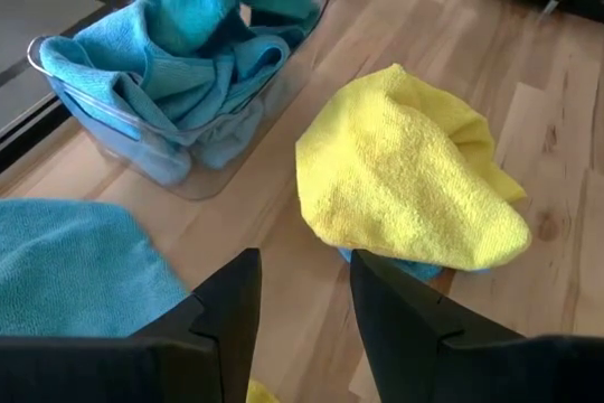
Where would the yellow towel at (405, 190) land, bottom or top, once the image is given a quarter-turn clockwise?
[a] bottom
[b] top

[a] bottom

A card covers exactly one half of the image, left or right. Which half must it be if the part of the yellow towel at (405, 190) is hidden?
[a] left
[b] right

[b] right

